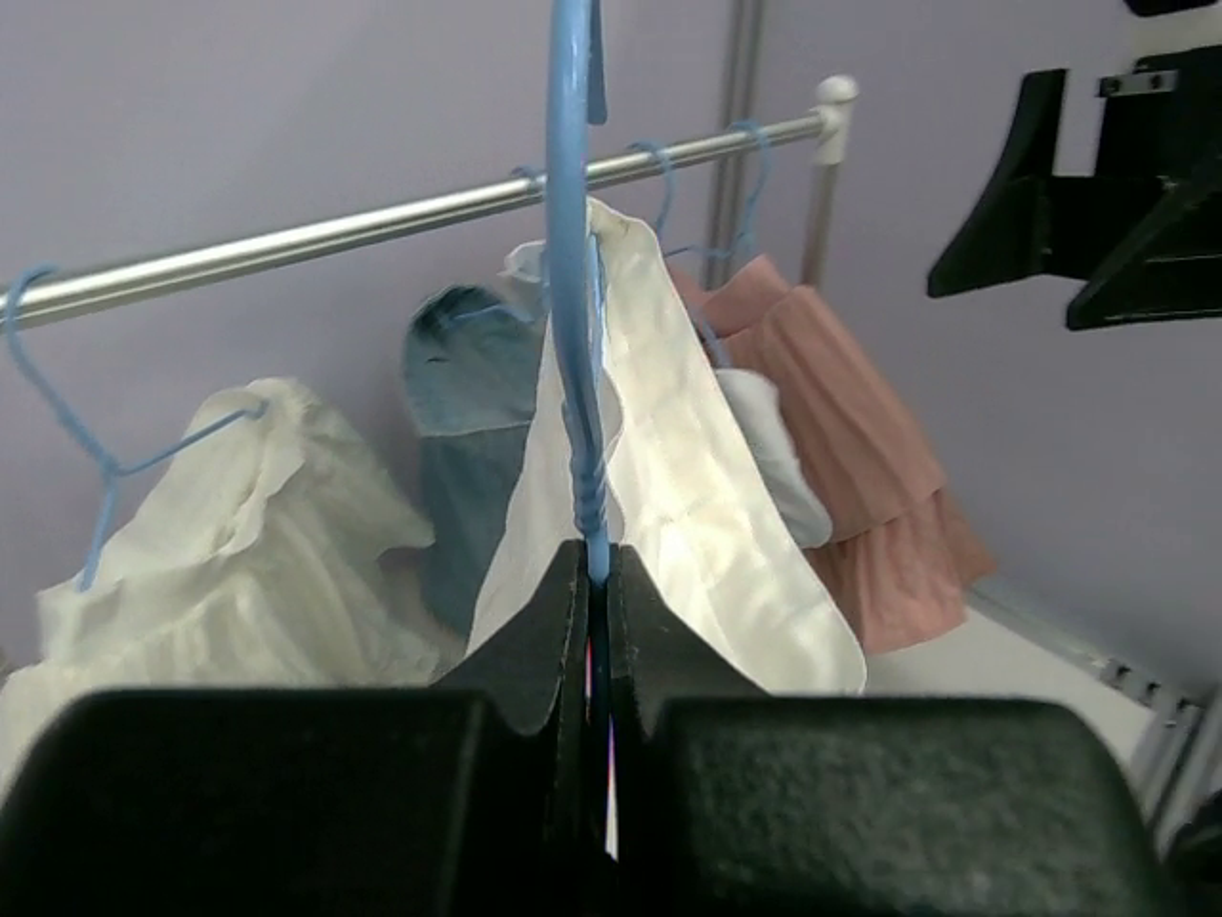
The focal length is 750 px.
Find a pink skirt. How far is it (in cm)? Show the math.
Pixel: (898, 564)
Opposite edges: (741, 271), (940, 632)
Size in pixels = √((940 - 741)² + (632 - 271)²) = 412 px
True size ≈ 31.6 cm
Distance from the camera = focal length · true size / size in pixels = 750 · 31.6 / 412 = 57.5 cm
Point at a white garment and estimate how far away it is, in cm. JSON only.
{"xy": [239, 577], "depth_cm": 45.5}
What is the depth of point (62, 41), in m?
0.457
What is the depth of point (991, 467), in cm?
87.2
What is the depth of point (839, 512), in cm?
57.4
